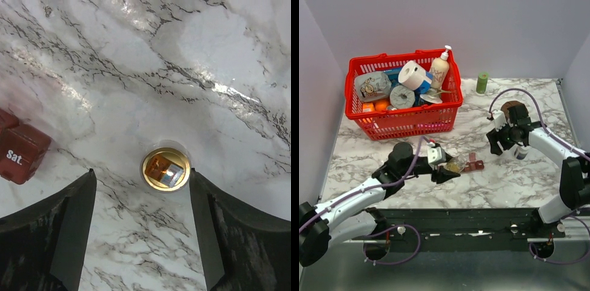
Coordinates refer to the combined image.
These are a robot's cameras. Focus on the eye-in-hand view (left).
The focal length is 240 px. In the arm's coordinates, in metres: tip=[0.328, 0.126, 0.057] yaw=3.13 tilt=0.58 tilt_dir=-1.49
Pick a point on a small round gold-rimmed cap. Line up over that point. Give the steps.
Small round gold-rimmed cap: at (165, 169)
Spot straight below the gripper: (146, 161)
Offset right in the image ≈ 0.015 m
Offset up in the image ≈ -0.006 m
Image right, in the arm's axes = (cos(yaw), sin(yaw)) = (cos(3.13), sin(3.13)) = (-1.000, 0.012)
Image up, in the arm's axes = (-sin(yaw), cos(yaw)) = (-0.012, -1.000)
Move = offset right · image right + offset up · image up = 0.015 · (-1.000, 0.012) + (-0.006) · (-0.012, -1.000) = (-0.015, 0.006) m
Goal = tip + move = (0.328, 0.126) + (-0.015, 0.006) = (0.313, 0.132) m
Length of the move = √((-0.015)² + 0.006²) = 0.016 m
Lined up already (within 0.02 m)? 0.016 < 0.02, so yes
